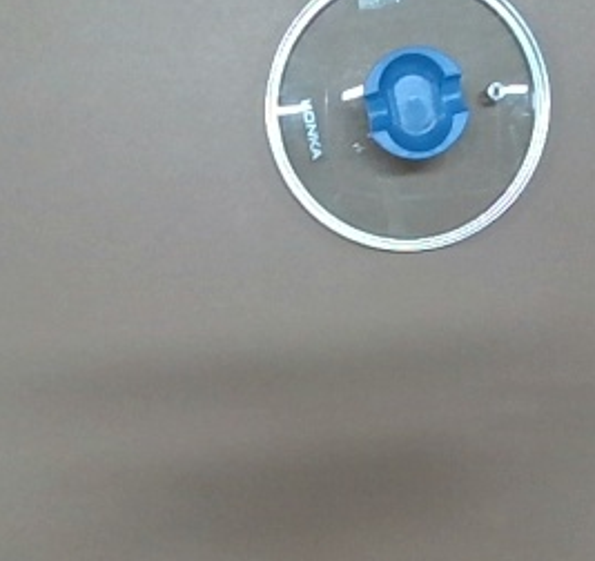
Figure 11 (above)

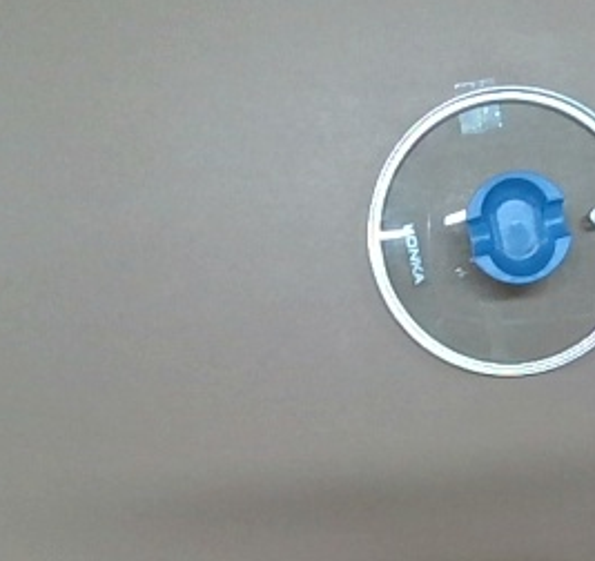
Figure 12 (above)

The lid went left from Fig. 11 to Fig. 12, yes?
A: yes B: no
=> B
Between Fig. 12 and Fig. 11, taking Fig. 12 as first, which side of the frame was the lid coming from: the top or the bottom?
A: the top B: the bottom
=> B
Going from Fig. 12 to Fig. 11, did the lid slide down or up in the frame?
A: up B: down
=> A
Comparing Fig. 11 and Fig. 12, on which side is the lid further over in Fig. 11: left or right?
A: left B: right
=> A
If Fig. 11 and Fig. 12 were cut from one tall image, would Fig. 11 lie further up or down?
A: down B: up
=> A
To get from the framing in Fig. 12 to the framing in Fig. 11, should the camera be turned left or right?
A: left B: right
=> B
